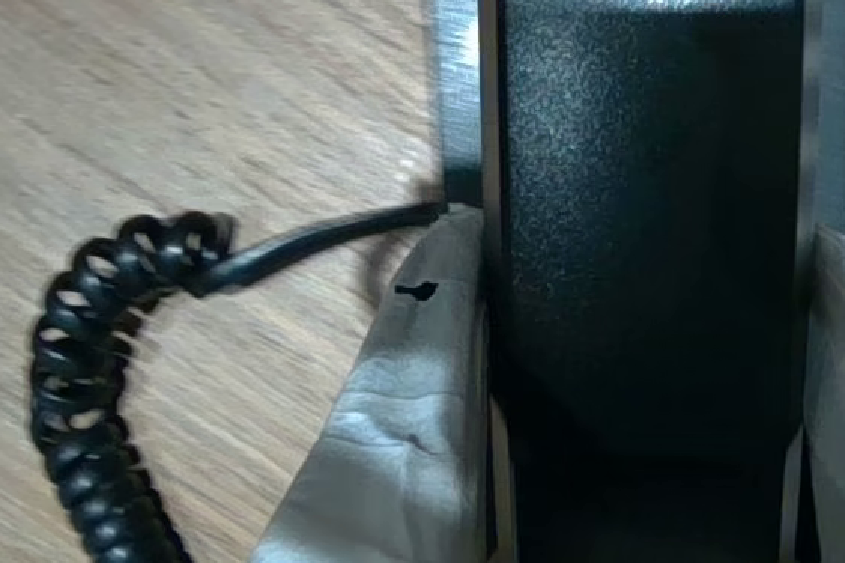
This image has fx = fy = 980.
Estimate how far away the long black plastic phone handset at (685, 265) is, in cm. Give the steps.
True size: about 3.8 cm
Edges: (489, 264), (794, 266)
Size in pixels = sqrt((794 - 489)^2 + (266 - 264)^2) = 305 px
Distance from the camera = focal length * true size / size in pixels = 980 * 3.8 / 305 = 12.2 cm
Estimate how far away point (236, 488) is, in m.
0.211
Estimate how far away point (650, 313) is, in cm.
12.1
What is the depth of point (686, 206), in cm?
11.9
